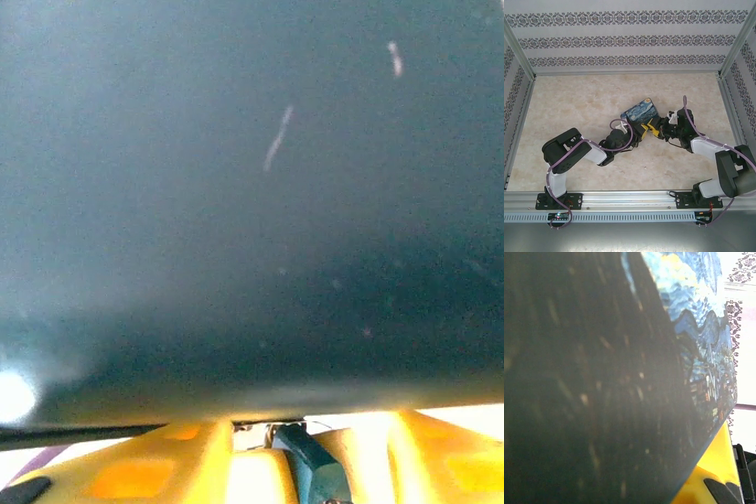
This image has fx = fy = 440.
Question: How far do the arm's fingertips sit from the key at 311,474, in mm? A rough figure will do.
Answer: 11 mm

